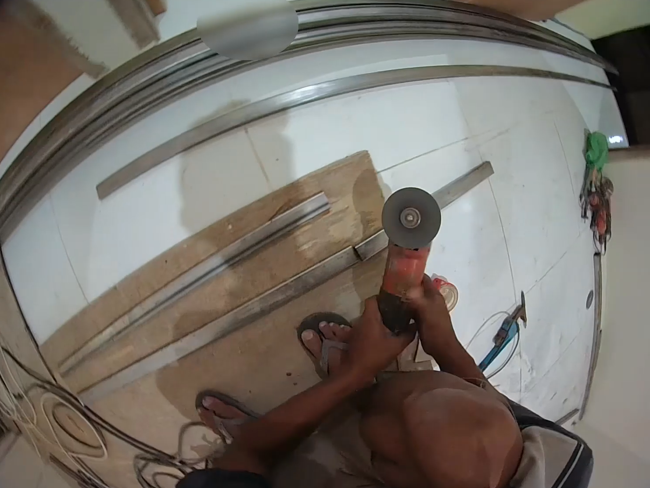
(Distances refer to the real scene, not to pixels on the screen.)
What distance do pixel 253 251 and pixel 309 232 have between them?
0.358 feet

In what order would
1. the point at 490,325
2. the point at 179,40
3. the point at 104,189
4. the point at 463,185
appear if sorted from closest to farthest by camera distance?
the point at 179,40 < the point at 104,189 < the point at 463,185 < the point at 490,325

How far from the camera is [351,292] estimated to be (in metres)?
0.538

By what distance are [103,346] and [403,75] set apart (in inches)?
35.98

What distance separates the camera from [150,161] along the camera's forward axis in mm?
423

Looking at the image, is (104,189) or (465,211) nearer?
(104,189)

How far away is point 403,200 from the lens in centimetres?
36.9

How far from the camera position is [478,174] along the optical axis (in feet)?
1.899

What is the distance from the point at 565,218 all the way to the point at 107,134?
1.317 metres

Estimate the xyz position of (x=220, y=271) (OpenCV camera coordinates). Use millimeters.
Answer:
(-191, 50, 469)

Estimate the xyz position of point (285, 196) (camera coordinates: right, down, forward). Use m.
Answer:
(-0.072, -0.087, 0.488)

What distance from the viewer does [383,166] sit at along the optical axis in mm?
528

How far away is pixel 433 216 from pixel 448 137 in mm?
323

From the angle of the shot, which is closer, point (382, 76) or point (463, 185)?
point (382, 76)

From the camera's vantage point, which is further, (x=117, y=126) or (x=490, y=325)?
(x=490, y=325)

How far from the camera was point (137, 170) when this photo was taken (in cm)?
41.7

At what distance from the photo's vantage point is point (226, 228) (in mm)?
471

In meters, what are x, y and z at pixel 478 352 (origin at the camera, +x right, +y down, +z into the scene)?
(0.445, 0.314, 0.646)

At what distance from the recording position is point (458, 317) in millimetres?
607

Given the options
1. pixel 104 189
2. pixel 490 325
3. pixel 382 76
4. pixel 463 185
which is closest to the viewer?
pixel 104 189

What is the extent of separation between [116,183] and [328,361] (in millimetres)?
554

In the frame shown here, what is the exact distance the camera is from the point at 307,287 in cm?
50.6

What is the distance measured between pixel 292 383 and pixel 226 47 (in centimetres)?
68.7
